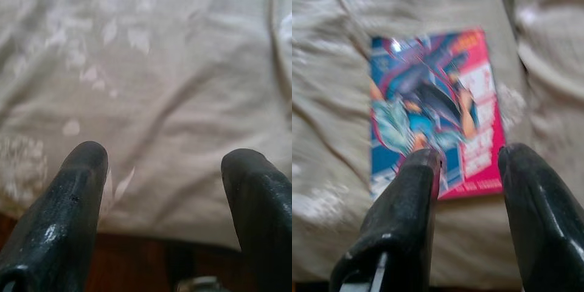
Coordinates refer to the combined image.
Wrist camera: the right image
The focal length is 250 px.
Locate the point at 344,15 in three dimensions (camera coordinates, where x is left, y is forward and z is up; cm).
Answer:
(13.0, 35.0, 18.3)

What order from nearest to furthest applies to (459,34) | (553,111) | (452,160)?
(553,111)
(452,160)
(459,34)

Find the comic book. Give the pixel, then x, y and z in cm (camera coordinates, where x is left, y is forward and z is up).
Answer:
(435, 103), at (0.2, 29.2, 5.0)

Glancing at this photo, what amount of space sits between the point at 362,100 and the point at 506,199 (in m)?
0.264

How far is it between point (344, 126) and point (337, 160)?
0.138ft

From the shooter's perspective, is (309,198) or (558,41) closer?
(558,41)

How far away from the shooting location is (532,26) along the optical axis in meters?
0.269

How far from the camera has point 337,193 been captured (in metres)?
0.282

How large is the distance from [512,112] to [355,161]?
0.635ft

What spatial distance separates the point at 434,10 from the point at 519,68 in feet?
0.524

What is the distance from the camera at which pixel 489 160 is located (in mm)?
266

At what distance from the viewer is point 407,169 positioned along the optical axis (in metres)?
0.073

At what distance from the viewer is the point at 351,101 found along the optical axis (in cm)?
31.5

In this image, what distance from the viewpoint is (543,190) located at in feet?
0.206

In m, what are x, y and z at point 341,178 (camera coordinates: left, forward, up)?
(0.109, 0.288, -0.037)

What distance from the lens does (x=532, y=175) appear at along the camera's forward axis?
69 mm

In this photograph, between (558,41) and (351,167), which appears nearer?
(558,41)

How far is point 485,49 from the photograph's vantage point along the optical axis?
0.311 meters
